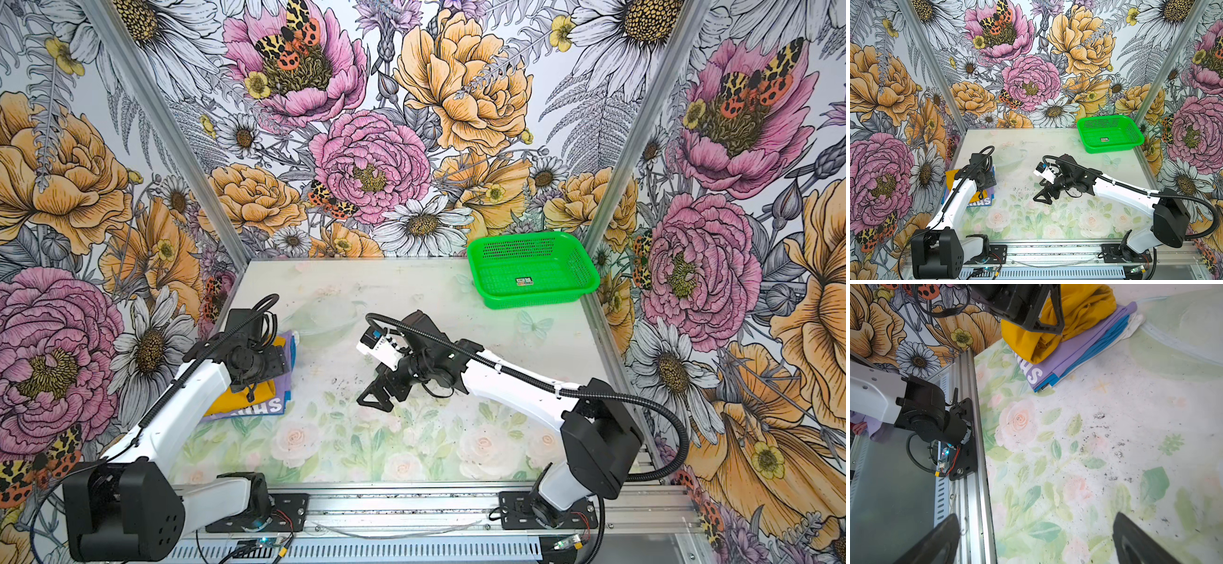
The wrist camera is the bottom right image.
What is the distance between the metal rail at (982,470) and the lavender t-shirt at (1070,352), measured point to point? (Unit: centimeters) 28.5
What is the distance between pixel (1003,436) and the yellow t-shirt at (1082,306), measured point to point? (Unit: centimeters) 28.1
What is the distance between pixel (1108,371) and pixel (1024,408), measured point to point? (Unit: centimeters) 18.2
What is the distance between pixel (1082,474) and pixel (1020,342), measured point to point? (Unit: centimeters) 25.8
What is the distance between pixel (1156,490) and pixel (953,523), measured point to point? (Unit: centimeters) 24.3
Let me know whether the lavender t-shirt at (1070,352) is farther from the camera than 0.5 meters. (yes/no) no
